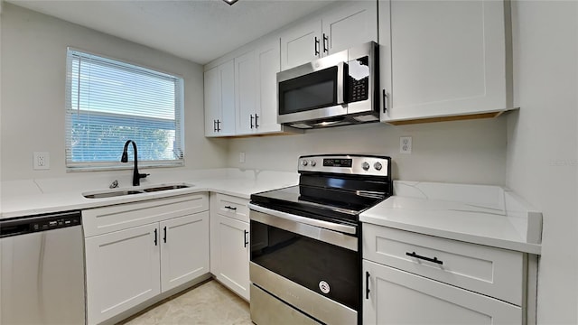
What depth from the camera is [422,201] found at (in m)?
1.37

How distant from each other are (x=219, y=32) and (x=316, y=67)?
102cm

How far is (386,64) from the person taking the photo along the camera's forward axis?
135 centimetres

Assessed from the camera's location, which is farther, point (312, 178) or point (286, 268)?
point (312, 178)

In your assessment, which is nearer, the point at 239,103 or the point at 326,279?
the point at 326,279

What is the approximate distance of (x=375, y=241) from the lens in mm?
1067

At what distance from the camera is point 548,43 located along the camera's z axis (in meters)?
0.72

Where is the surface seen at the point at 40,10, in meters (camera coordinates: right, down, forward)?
(-1.82, -1.11, 1.70)

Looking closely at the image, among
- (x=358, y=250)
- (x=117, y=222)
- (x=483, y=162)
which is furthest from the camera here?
(x=117, y=222)

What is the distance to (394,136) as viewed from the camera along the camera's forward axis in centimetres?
163

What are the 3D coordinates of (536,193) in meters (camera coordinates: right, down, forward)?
(0.87, 0.11, 0.81)

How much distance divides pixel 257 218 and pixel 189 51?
191 cm

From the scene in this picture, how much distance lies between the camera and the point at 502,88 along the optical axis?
1.03 metres

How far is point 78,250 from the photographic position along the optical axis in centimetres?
140

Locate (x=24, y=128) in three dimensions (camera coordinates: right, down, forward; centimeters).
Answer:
(-191, -25, 168)

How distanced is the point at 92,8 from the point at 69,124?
2.97 feet

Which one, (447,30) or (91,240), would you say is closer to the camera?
(447,30)

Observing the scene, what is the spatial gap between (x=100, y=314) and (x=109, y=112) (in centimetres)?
162

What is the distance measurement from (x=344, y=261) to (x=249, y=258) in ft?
2.59

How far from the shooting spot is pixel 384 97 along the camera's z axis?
1.36 m

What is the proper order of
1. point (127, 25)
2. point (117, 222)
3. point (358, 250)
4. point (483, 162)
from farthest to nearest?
point (127, 25) > point (117, 222) > point (483, 162) > point (358, 250)

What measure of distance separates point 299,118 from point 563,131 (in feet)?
4.18

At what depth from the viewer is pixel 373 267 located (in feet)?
3.53
